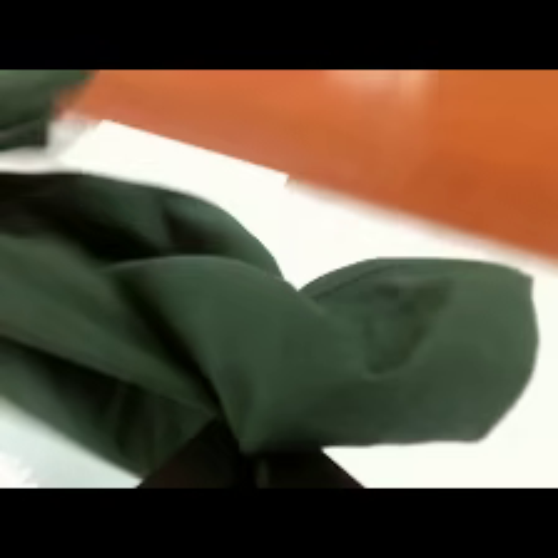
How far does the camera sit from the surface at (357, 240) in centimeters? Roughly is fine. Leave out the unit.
70
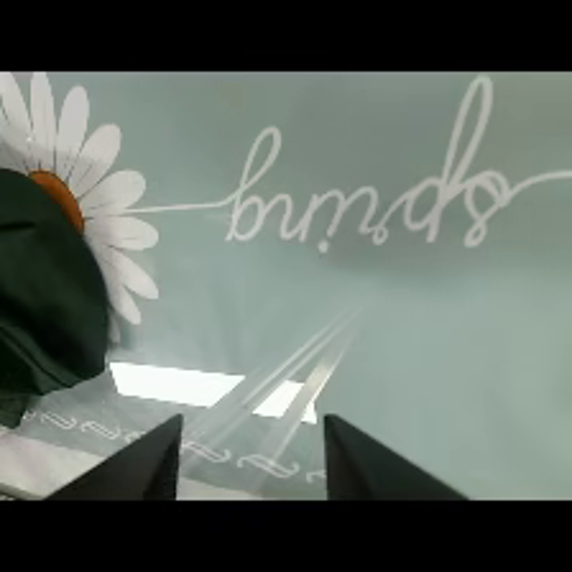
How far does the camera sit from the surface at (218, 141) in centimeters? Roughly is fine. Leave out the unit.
20
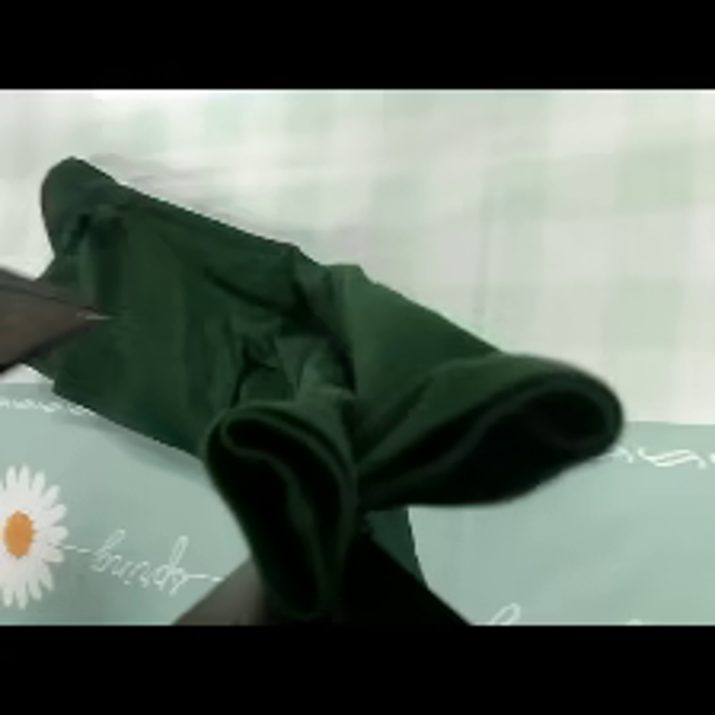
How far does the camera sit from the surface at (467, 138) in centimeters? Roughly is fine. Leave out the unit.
48
